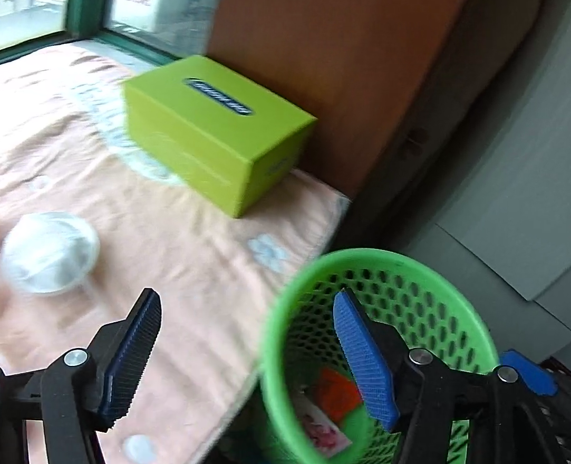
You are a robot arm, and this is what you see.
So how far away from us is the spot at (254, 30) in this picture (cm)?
37.8 cm
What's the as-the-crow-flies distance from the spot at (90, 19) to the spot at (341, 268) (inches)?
31.6 in
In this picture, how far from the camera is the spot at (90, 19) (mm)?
566 mm
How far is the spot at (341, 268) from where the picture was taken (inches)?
13.7 in
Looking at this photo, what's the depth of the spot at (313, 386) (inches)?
17.1 in
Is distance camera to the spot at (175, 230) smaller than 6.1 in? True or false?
false
